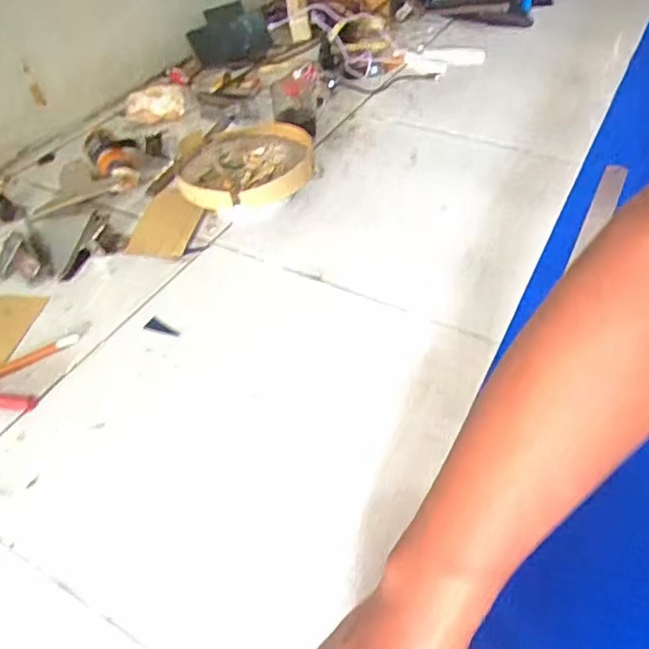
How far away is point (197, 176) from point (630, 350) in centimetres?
60.9

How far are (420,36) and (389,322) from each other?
780 mm

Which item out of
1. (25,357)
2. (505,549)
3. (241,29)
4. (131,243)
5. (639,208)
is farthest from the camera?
(241,29)

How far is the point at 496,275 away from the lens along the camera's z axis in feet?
2.176

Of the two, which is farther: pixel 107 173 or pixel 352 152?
pixel 352 152

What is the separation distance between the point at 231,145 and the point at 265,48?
42.2 centimetres

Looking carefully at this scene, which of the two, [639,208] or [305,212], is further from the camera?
[305,212]

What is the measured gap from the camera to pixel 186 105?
90.9cm

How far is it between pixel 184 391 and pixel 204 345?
6.1 cm

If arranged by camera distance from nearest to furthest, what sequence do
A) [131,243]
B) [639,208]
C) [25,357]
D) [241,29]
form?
[639,208]
[25,357]
[131,243]
[241,29]

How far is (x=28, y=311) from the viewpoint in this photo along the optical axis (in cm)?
61.6

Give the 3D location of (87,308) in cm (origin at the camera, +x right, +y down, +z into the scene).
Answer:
(-27.2, -1.8, 63.2)

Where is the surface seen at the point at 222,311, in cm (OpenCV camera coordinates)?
(-11.6, -1.5, 62.5)

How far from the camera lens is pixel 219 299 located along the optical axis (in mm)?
636

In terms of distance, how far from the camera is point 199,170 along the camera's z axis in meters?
0.749

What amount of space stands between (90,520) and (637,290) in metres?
0.437

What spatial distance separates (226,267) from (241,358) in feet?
0.467

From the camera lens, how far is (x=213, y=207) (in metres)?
0.690

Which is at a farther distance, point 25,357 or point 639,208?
point 25,357

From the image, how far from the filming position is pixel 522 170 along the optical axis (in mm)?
821

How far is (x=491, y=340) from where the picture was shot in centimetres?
58.8

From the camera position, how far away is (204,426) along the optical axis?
532 millimetres

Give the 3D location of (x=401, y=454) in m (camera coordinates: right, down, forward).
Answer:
(0.071, 0.119, 0.506)
